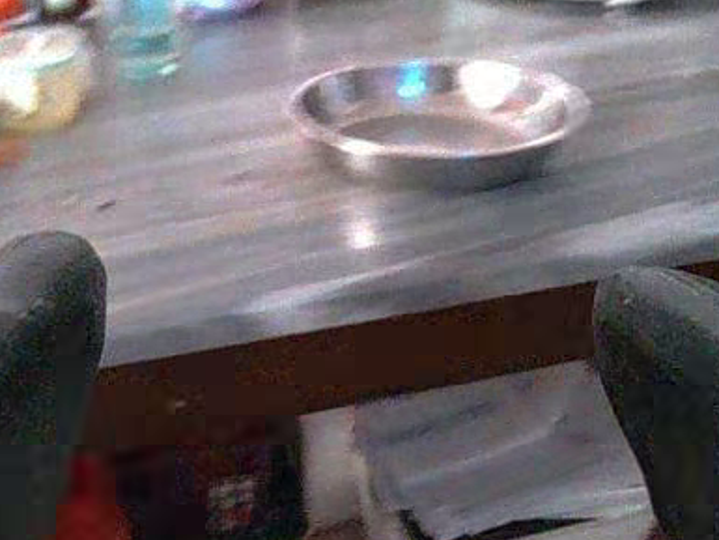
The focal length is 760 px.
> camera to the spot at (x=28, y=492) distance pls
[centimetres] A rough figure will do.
The camera is 7 centimetres from the spot at (x=28, y=492).
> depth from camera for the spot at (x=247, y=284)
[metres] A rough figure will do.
Approximately 0.31 metres.
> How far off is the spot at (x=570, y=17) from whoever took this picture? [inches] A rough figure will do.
Approximately 28 inches.
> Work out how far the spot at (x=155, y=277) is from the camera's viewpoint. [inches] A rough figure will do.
Looks like 12 inches.
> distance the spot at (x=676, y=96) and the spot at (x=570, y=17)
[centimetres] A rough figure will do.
Roughly 23 centimetres in a straight line.
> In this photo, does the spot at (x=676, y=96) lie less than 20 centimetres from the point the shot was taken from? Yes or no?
No
